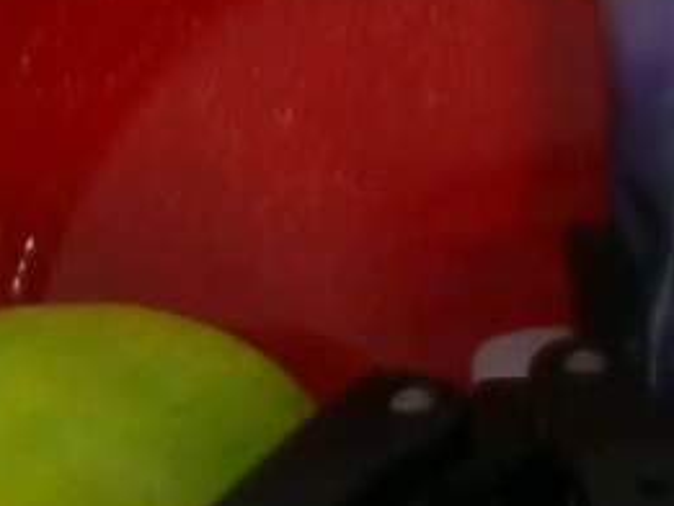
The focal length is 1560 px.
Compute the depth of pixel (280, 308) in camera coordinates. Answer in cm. Around 24.1 cm.
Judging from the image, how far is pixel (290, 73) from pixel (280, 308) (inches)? Around 1.4 in.
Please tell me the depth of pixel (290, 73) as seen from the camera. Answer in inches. Around 9.5 in.
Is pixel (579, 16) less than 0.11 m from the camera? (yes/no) No.
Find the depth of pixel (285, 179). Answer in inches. Around 9.5 in.
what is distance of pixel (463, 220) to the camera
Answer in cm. Around 23.7 cm.
